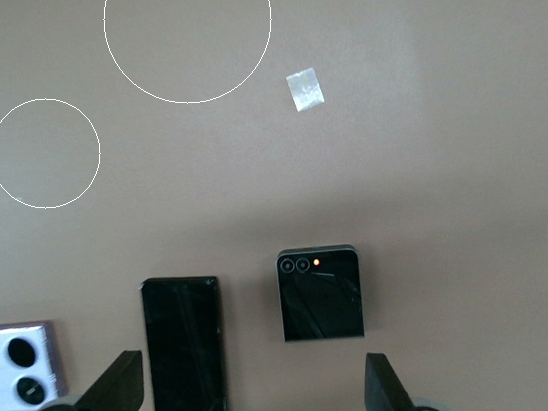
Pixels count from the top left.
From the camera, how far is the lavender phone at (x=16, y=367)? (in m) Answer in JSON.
{"answer_m": 0.359}
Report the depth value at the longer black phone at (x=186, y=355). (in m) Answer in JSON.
{"answer_m": 0.347}
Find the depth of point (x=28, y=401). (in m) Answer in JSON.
{"answer_m": 0.363}
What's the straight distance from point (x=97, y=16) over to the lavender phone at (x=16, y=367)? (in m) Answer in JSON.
{"answer_m": 0.334}
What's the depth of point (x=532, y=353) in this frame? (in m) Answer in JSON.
{"answer_m": 0.331}
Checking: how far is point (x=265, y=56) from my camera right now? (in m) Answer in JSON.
{"answer_m": 0.318}
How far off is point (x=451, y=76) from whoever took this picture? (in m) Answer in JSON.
{"answer_m": 0.308}
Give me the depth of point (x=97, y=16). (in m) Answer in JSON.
{"answer_m": 0.325}
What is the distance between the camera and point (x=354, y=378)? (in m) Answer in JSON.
{"answer_m": 0.348}
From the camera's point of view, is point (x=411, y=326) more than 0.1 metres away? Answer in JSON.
{"answer": true}
